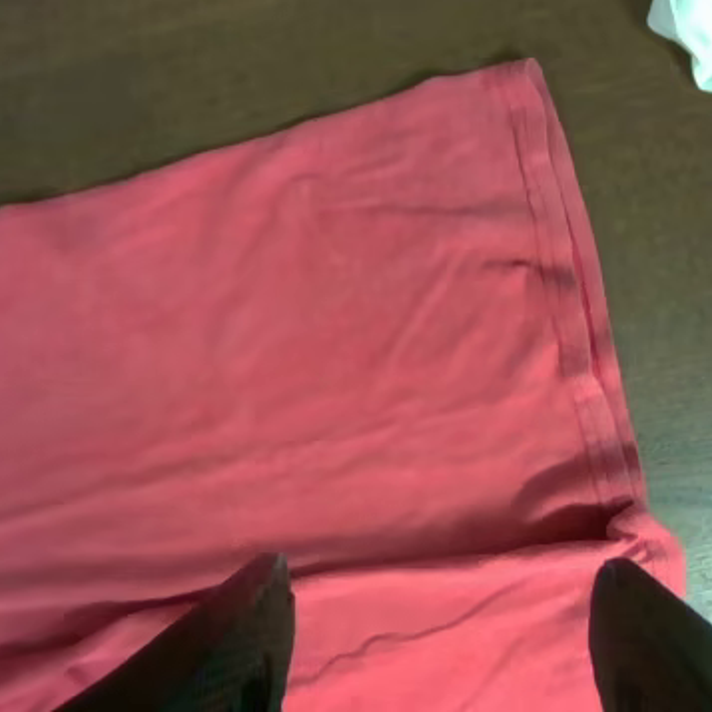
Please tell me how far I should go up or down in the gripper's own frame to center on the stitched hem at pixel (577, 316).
3.7cm down

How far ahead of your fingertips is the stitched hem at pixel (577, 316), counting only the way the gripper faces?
approximately 20.2cm

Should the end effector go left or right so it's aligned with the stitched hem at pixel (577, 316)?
right

